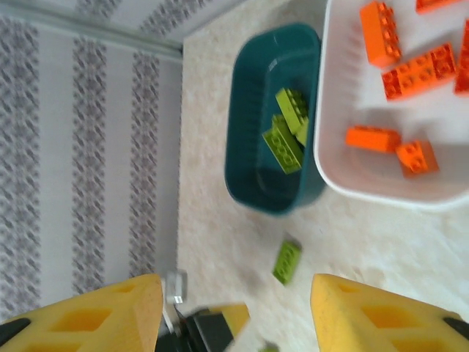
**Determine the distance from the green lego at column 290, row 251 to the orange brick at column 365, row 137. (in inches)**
7.9 in

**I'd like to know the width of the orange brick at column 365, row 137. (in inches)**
0.9 in

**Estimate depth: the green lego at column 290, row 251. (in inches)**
16.9 in

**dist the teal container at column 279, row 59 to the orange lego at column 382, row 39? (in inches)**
6.8 in

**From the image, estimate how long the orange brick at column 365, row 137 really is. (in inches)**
2.2 in

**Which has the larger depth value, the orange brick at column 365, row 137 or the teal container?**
The teal container

